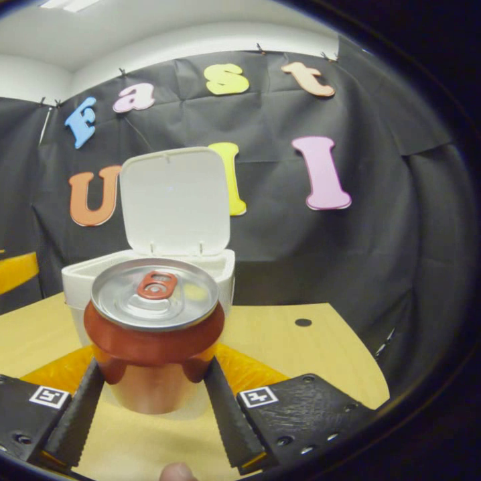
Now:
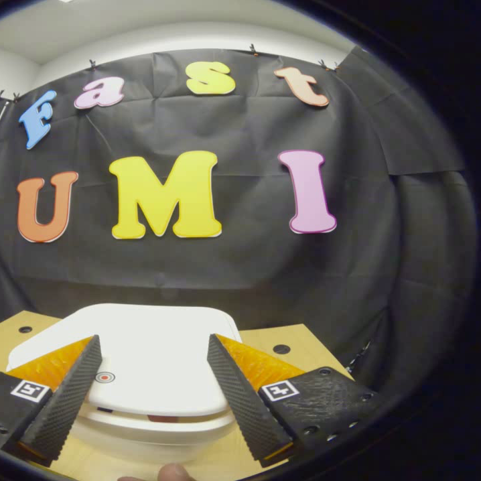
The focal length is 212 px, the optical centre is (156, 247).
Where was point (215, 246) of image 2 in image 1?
[241, 223]
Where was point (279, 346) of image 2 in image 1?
[302, 320]
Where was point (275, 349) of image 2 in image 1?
[297, 322]
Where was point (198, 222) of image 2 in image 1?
[226, 203]
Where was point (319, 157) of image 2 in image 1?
[329, 141]
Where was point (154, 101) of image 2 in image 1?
[181, 103]
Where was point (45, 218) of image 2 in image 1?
[95, 205]
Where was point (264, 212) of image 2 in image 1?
[282, 191]
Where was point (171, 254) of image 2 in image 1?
hidden
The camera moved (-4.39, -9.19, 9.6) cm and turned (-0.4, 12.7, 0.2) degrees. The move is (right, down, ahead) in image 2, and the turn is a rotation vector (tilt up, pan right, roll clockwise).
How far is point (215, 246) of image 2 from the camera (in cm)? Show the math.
Match in image 1: (241, 223)
Lens distortion: too large to triangulate
Depth ≈ 60.9 cm
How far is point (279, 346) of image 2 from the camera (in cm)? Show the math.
Match in image 1: (302, 320)
Lens distortion: too large to triangulate
Depth ≈ 49.1 cm
